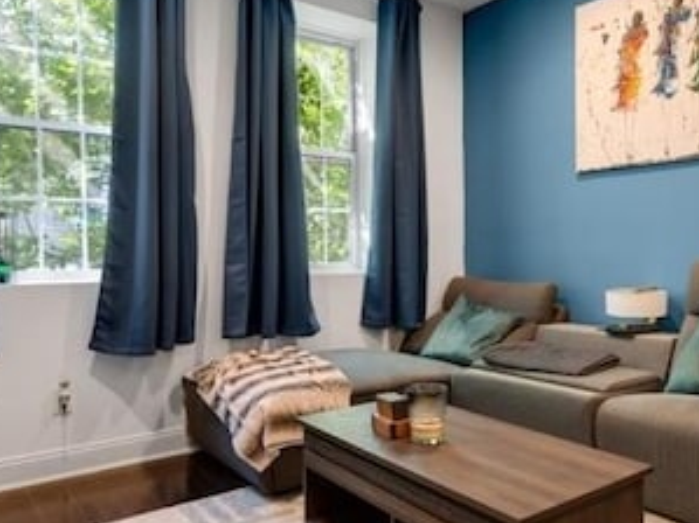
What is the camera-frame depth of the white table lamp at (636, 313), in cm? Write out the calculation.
Opposite edges: (604, 310), (668, 310)
True size across the line of sight ≈ 33.1 cm
Size in the image = 668 - 604 = 64 px
Focal length ≈ 640 px
Distance = focal length × true size / size in the image = 640 × 33.1 / 64 = 331.0 cm
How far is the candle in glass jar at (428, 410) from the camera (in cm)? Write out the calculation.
Opposite edges: (428, 381), (427, 446)
True size across the line of sight ≈ 19.7 cm
Size in the image = √((428 - 427)² + (446 - 381)²) = 65 px
Distance = focal length × true size / size in the image = 640 × 19.7 / 65 = 194.0 cm
